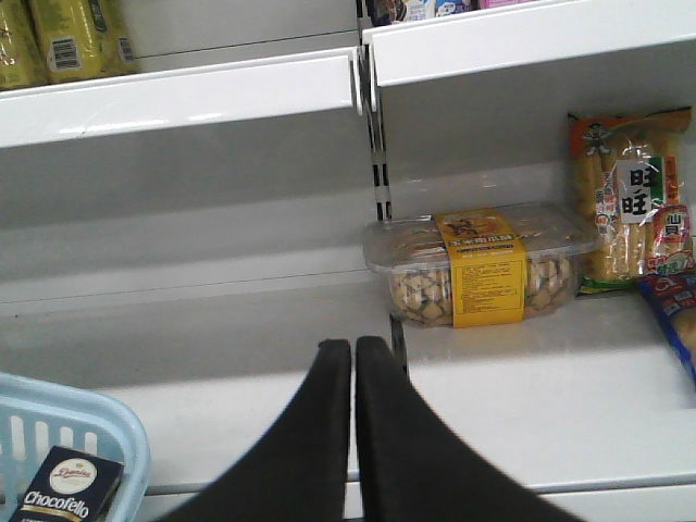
<question>Is the surface at x=41, y=483 more in the foreground than the surface at x=532, y=122?
Options: Yes | No</question>
<answer>Yes</answer>
<question>does the surface at x=12, y=83 sit further than 9 inches away from the lens
Options: No | Yes</question>
<answer>Yes</answer>
<question>Which is nearer in depth, the surface at x=25, y=119 or the surface at x=370, y=268?
Options: the surface at x=370, y=268 | the surface at x=25, y=119</question>
<answer>the surface at x=25, y=119</answer>
<question>How far away from the viewer does the surface at x=249, y=114 sit?
Options: 34.7 inches | 20.2 inches | 6.9 inches | 11.8 inches</question>
<answer>11.8 inches</answer>
<question>At what distance from the camera does the surface at x=345, y=299 appear?
Options: 38.7 inches | 26.7 inches</question>
<answer>26.7 inches</answer>
